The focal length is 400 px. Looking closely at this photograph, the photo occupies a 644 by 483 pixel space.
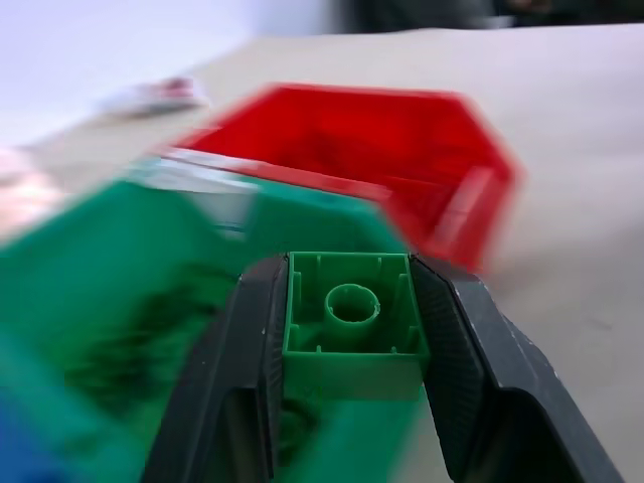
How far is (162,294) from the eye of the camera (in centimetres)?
21.5

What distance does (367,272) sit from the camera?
0.096 metres

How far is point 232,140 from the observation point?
249mm

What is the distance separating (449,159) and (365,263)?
0.573 ft

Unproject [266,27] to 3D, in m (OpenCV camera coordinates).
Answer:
(-0.110, -0.440, 0.803)

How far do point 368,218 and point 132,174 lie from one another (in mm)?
127

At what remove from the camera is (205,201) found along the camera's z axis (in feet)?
0.665

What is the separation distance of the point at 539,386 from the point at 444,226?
13.5 cm

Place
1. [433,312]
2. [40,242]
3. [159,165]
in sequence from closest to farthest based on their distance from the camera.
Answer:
[433,312] < [40,242] < [159,165]

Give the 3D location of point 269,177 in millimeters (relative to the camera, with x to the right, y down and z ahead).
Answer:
(-24, -30, 185)

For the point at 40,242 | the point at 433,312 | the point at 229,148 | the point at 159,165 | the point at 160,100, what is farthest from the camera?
the point at 160,100

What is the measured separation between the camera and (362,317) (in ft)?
0.321

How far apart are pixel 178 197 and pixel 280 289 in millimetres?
150

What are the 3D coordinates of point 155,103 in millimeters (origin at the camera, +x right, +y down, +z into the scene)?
(-229, -195, 548)

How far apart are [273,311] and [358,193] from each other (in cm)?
10.1

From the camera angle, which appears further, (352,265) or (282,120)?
(282,120)

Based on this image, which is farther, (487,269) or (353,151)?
(353,151)

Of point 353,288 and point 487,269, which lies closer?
point 353,288

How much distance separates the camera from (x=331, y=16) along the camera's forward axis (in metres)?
0.929

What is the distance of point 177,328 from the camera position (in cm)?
21.4

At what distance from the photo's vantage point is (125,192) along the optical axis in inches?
7.73

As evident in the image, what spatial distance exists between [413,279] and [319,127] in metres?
0.220

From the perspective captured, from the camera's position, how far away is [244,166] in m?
0.197
